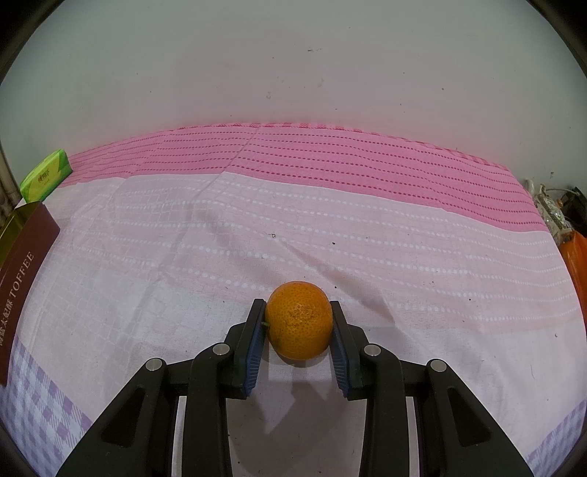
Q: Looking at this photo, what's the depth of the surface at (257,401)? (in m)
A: 0.094m, roughly.
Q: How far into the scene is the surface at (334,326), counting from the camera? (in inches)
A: Around 3.7in.
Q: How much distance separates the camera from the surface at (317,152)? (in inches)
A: Approximately 9.7in.
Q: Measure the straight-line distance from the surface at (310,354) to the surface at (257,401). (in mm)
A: Somewhere around 39mm.
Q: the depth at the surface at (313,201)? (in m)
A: I'd say 0.191m.
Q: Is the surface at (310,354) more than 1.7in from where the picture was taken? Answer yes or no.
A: yes
